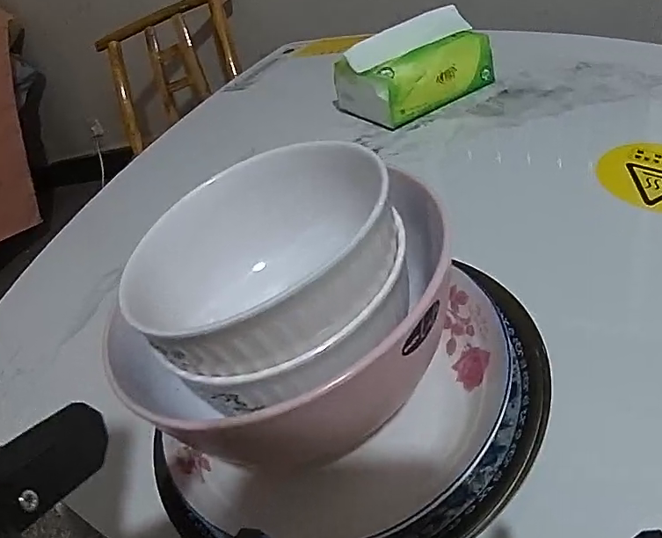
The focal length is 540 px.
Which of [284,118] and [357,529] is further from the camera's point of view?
[284,118]

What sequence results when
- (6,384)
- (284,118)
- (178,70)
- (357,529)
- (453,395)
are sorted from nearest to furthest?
1. (357,529)
2. (453,395)
3. (6,384)
4. (284,118)
5. (178,70)

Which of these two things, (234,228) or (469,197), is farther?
(469,197)

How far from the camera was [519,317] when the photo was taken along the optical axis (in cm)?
25.3

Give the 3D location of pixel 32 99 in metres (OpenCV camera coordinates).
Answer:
(-1.377, -0.823, 2.111)

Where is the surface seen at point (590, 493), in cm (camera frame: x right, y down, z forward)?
(11.1, 9.6, 20.0)

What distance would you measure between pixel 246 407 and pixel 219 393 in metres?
0.01

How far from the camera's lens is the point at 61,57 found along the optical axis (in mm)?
1941

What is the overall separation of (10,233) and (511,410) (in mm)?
2285

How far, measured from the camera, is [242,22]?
1.49m

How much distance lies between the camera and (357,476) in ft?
0.77

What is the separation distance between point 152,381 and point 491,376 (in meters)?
0.15

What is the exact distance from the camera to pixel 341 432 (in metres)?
0.18

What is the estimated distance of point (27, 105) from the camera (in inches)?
82.69

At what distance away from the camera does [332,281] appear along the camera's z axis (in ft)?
0.56

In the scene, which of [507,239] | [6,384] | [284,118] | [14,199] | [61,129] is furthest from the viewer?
[61,129]

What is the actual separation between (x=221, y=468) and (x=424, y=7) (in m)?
1.25

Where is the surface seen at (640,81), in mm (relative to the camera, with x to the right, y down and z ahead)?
(302, -213, 473)

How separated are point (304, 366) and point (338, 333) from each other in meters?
0.02

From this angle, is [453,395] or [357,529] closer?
[357,529]

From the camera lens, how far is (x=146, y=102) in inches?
73.28

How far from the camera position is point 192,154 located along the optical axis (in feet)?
2.01

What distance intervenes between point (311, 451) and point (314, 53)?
2.320 feet
